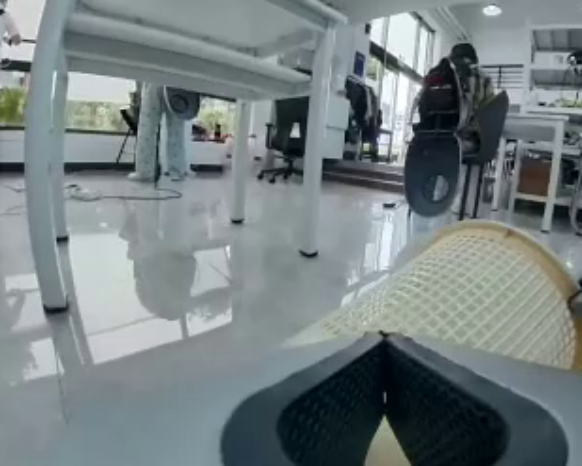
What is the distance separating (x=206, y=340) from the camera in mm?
524

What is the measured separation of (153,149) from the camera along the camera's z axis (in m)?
2.44

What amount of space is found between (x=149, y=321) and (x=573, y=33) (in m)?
3.55

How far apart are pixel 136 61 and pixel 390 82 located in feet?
19.34

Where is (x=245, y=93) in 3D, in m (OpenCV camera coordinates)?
(-0.193, -0.521, 1.038)

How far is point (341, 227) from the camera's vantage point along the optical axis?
1.38 m

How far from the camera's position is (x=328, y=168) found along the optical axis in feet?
13.81

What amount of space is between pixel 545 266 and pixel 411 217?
1.56m

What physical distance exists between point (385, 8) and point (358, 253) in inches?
168.78

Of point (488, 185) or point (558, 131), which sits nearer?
point (558, 131)

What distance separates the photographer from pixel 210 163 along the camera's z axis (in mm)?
3682

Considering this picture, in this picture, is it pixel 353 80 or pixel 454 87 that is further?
pixel 353 80

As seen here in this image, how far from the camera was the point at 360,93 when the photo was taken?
14.951ft

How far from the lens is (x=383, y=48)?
4.96m

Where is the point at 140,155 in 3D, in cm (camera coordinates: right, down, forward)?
(-132.7, -62.1, 242.5)

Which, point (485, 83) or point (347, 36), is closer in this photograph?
point (485, 83)

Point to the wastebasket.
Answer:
(477, 302)

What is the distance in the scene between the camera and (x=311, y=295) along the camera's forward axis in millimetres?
705
